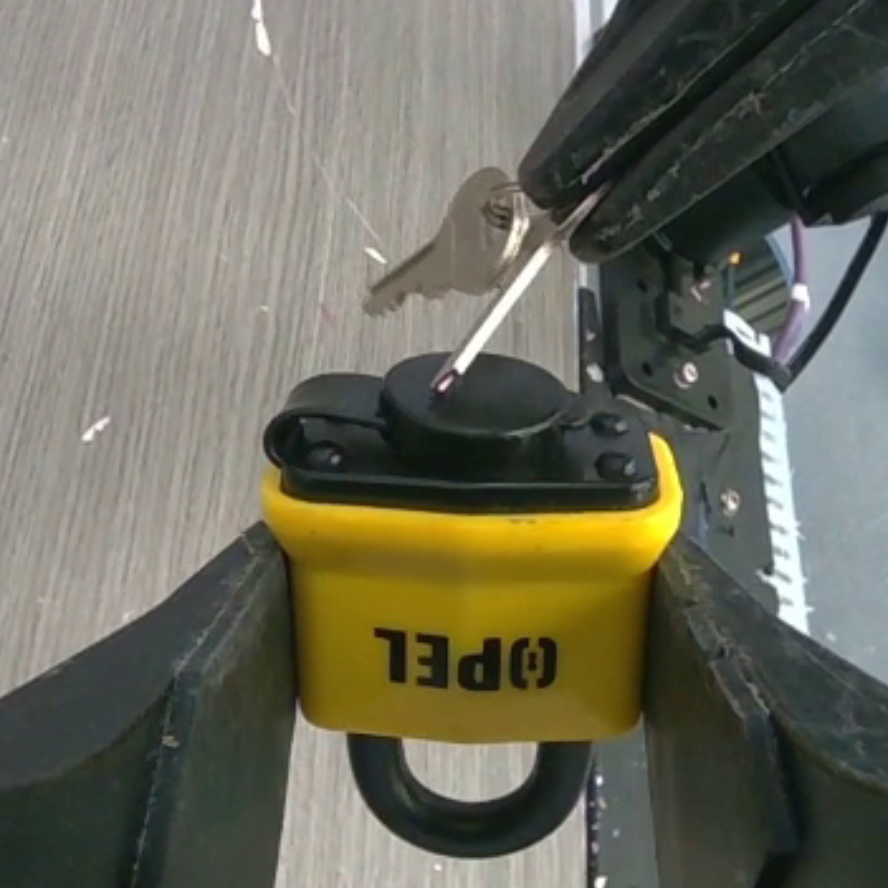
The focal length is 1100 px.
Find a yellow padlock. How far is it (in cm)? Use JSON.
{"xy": [471, 509], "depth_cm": 12.3}
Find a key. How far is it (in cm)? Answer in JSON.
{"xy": [464, 259], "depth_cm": 14.9}
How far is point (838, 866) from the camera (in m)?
0.062
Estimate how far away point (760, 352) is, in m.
0.499
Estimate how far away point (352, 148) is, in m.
0.385
